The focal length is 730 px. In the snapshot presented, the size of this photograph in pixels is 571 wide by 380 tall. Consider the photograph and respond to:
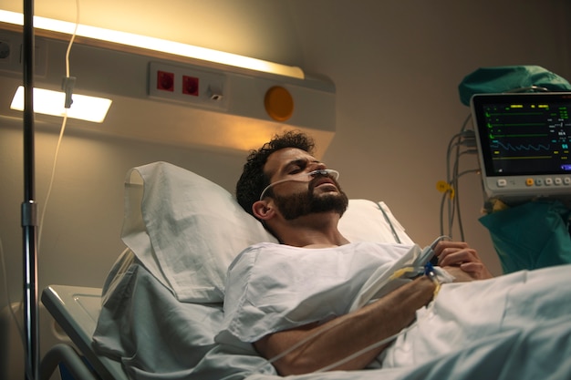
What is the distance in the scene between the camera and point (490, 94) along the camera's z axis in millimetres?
2283

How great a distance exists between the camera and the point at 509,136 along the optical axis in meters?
2.25

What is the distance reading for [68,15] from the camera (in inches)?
94.0

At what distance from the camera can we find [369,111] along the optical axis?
2.90 m

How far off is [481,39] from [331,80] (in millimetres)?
890

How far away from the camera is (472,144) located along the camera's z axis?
7.89 feet

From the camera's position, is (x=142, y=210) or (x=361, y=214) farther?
(x=361, y=214)

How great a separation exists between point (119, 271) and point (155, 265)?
14cm

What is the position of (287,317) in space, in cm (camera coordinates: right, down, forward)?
(0, 25, 146)

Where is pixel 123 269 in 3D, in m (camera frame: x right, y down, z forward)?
(-0.41, 0.20, 1.88)

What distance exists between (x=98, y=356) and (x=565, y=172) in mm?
1463

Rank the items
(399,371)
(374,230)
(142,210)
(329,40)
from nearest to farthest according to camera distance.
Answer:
1. (399,371)
2. (142,210)
3. (374,230)
4. (329,40)

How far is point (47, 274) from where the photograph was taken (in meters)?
2.19

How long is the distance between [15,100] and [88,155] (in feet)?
0.91

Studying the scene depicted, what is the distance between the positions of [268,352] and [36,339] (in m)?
0.44

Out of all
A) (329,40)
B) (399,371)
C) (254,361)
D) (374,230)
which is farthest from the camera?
(329,40)

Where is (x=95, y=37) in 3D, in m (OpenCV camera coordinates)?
(-0.59, -0.47, 2.28)

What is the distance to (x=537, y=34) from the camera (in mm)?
3383

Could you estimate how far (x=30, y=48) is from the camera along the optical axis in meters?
1.51

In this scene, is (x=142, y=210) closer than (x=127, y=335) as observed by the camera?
No

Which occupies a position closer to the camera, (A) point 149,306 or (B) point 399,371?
(B) point 399,371

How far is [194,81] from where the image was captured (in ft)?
7.90

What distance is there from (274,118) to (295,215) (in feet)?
1.66
